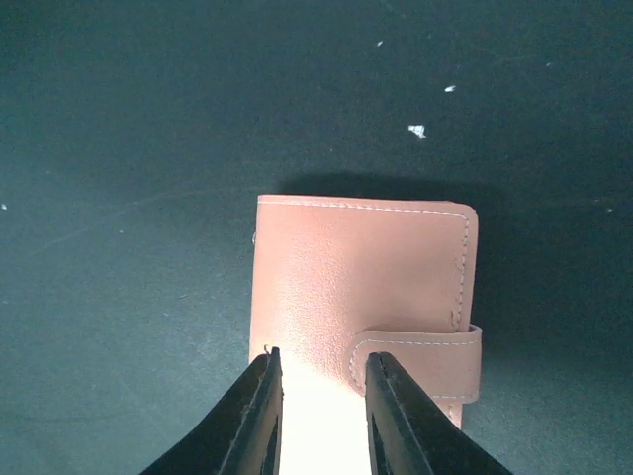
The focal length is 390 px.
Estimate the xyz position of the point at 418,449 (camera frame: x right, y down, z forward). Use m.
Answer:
(0.015, 0.030, 0.055)

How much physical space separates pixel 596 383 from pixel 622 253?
4.3 cm

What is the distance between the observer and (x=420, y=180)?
0.460 ft

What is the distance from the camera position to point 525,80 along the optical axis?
130mm

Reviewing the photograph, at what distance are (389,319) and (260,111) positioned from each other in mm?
97

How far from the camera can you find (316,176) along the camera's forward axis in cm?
15.1

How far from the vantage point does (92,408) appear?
183 millimetres

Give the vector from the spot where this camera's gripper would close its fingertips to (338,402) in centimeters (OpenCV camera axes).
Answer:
(0.6, 2.2, 3.5)

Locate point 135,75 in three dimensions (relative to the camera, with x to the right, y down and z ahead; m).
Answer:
(-0.081, -0.075, 0.176)

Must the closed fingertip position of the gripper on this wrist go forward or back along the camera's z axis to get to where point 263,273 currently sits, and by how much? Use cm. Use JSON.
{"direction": "forward", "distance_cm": 4.0}

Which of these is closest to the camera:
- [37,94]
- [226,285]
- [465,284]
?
[465,284]

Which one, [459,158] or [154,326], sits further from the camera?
[154,326]

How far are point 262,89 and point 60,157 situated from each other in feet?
0.361

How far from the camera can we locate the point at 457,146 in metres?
0.137

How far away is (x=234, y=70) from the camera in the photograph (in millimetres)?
162

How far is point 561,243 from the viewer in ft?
0.417

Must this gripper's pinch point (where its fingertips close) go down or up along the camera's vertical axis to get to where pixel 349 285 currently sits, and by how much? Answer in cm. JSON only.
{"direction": "up", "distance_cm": 1.8}

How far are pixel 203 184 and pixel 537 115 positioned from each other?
0.129 meters

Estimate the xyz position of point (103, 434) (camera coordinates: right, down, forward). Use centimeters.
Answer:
(-9.9, 9.3, 18.1)

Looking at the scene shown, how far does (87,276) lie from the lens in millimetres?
184

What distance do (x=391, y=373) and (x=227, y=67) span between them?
5.51 inches

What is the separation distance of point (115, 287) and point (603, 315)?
0.194m

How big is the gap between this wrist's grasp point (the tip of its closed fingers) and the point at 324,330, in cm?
3.3

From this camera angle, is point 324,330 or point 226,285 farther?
point 226,285

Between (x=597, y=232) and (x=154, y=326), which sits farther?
(x=154, y=326)

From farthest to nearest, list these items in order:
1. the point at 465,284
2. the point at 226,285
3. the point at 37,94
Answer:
the point at 37,94 → the point at 226,285 → the point at 465,284

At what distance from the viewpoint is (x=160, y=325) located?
0.564ft
